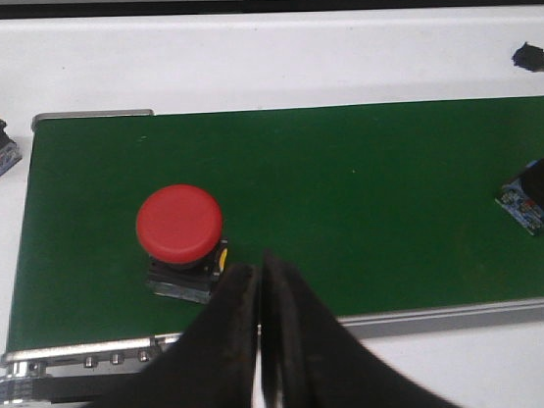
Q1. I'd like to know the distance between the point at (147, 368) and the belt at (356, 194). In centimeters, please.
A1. 25.4 centimeters.

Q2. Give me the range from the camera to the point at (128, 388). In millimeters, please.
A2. 65 millimeters.

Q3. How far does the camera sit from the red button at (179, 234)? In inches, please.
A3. 8.8 inches.

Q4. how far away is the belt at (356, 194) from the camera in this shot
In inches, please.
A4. 12.3 inches.

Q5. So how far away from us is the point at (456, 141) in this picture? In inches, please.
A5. 13.3 inches.

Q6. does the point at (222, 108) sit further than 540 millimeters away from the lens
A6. No.

